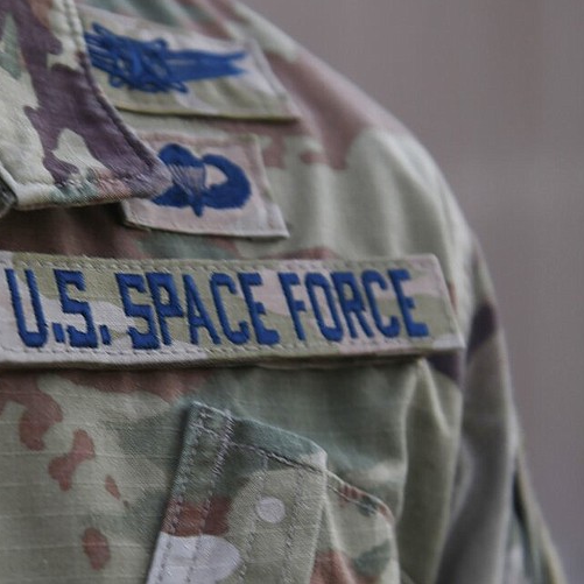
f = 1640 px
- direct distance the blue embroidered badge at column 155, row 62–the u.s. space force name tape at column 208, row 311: 3.3 inches
